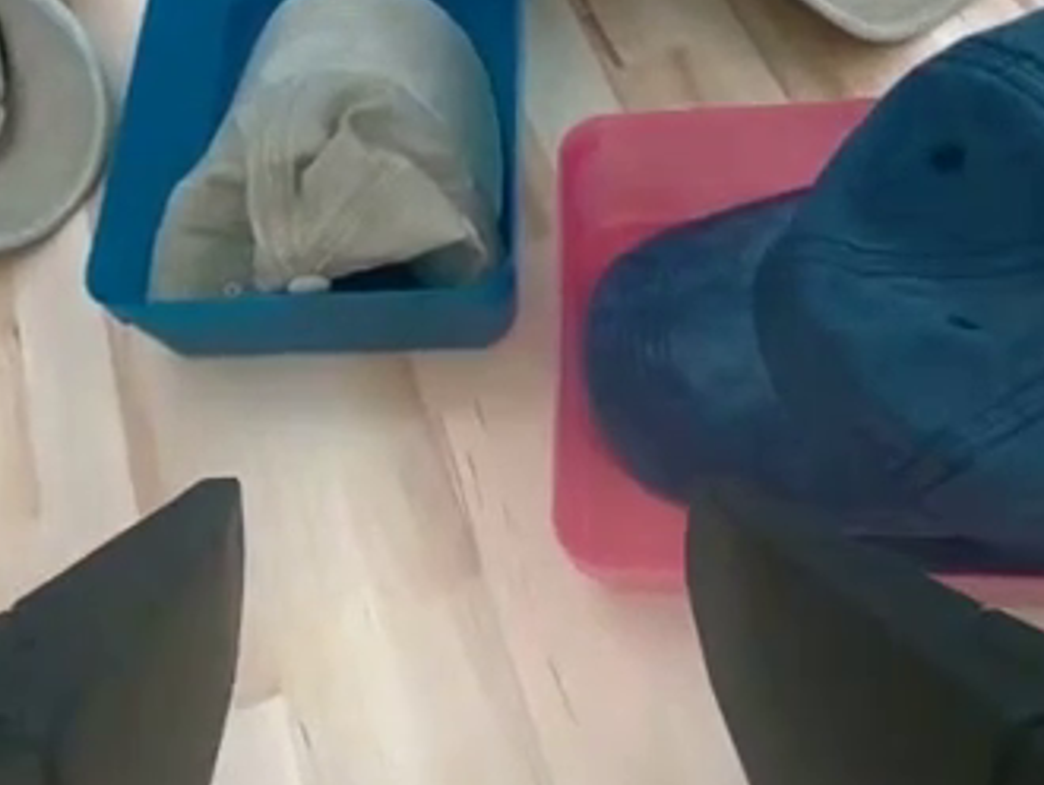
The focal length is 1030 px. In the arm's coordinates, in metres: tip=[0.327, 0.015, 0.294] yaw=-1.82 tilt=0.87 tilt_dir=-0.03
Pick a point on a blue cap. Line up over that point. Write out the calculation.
Blue cap: pixel (972, 321)
Spot straight below the gripper: (616, 781)
Error right in the image ≈ 0.123 m
Error up in the image ≈ 0.118 m
Image right, in the arm's axes = (cos(yaw), sin(yaw)) = (cos(-1.82), sin(-1.82)) = (-0.247, -0.969)
Image up, in the arm's axes = (-sin(yaw), cos(yaw)) = (0.969, -0.247)
Move = error right × image right + error up × image up = 0.123 × (-0.247, -0.969) + 0.118 × (0.969, -0.247) = (0.084, -0.148) m
Goal = tip + move = (0.327, 0.015) + (0.084, -0.148) = (0.411, -0.133) m
Distance to move = √(0.084² + (-0.148)²) = 0.170 m
Lined up to begin with (within 0.02 m)? 0.170 ≥ 0.02, so no
